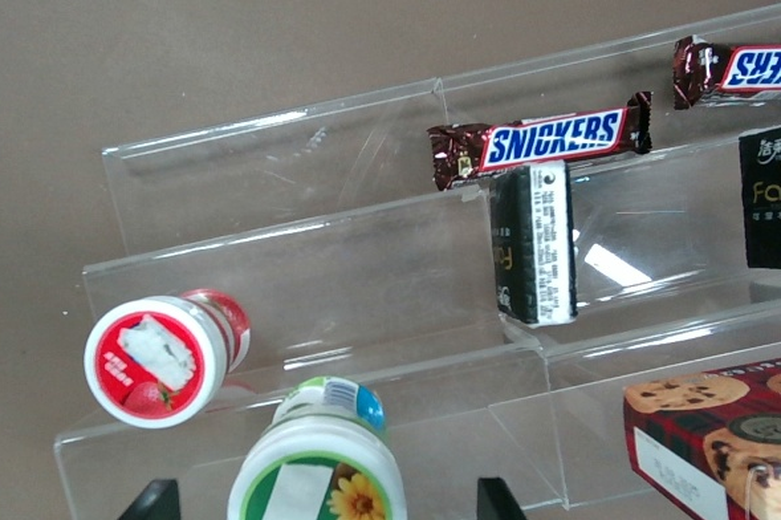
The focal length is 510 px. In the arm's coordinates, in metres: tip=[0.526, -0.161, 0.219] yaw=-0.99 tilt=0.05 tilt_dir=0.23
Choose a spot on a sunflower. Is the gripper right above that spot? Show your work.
Sunflower: pixel (317, 510)
Spot straight below the gripper: (330, 484)
Offset right in the image ≈ -0.004 m
Offset up in the image ≈ -0.007 m
Image right, in the arm's axes = (cos(yaw), sin(yaw)) = (cos(-0.99), sin(-0.99)) = (0.549, -0.836)
Image up, in the arm's axes = (-sin(yaw), cos(yaw)) = (0.836, 0.549)
Move = offset right × image right + offset up × image up = -0.004 × (0.549, -0.836) + (-0.007) × (0.836, 0.549) = (-0.008, 0.000) m
Target = tip + move = (0.526, -0.161) + (-0.008, 0.000) = (0.518, -0.161) m
Length of the move = √((-0.008)² + 0.000²) = 0.008 m
Lined up (within 0.02 m)? 0.008 < 0.02, so yes
